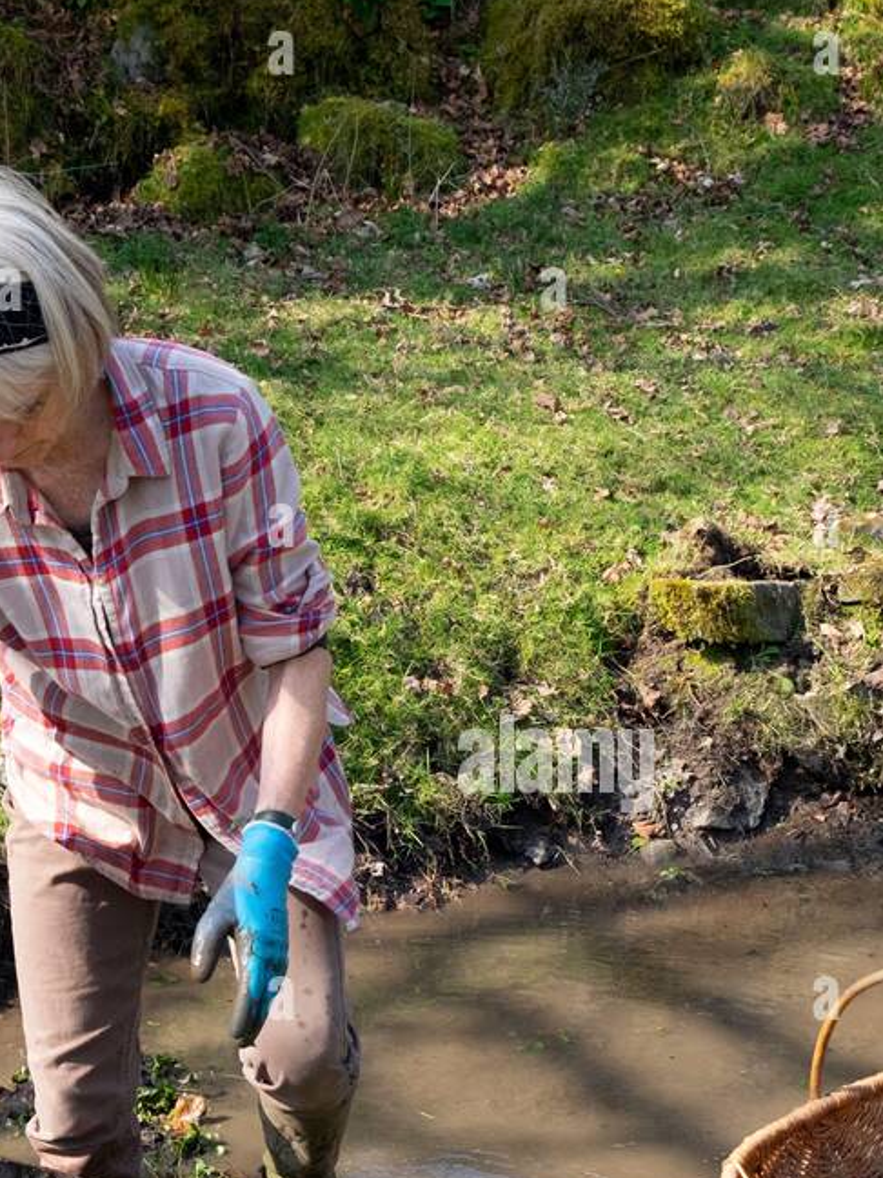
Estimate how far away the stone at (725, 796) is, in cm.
652.0
